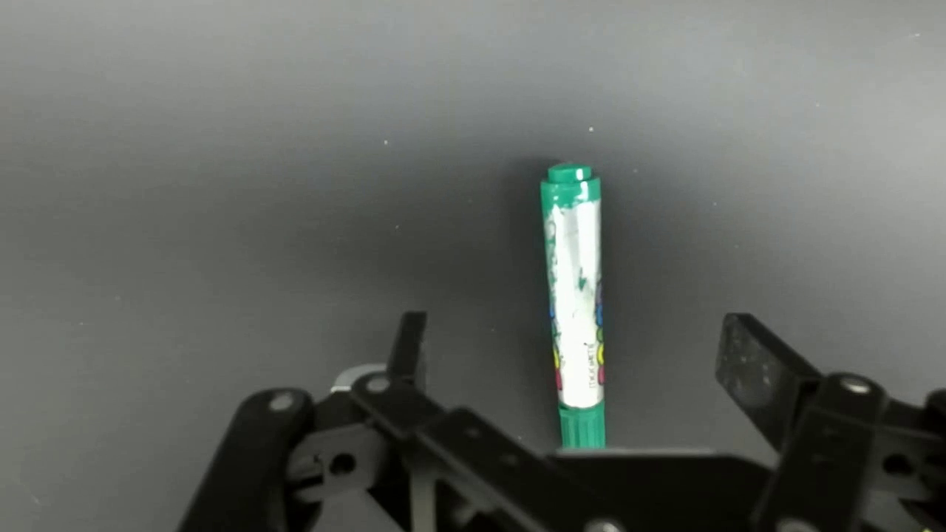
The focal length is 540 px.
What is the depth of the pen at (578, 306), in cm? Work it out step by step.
Actual span ≈ 1.8 cm
Edges: (550, 307), (601, 306)
Apparent span = √((601 − 550)² + (307 − 306)²) = 51 px
Distance = focal length × actual span / apparent span = 540 × 1.8 / 51 = 19.1 cm
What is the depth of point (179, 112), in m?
0.187
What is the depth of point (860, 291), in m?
0.202
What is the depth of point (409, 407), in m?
0.107
